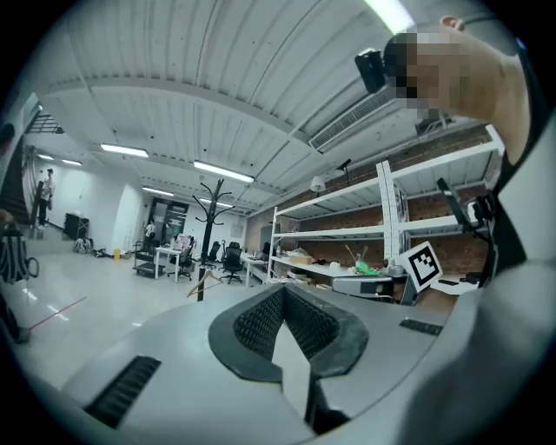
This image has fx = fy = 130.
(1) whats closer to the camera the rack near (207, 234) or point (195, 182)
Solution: the rack near (207, 234)
